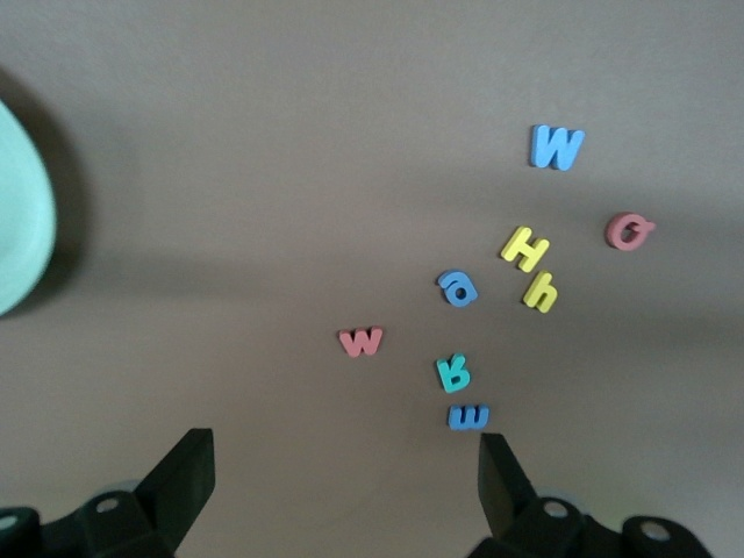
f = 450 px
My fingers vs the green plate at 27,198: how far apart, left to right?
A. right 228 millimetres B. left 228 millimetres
B. left 228 millimetres
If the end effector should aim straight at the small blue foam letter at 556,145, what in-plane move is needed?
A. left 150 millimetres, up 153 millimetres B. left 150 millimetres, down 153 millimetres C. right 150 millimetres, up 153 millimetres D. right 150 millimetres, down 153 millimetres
C. right 150 millimetres, up 153 millimetres
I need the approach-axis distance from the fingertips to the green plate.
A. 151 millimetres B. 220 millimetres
A. 151 millimetres
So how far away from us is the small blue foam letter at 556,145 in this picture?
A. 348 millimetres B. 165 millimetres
A. 348 millimetres
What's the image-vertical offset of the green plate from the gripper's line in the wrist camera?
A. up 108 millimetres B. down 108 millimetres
A. up 108 millimetres
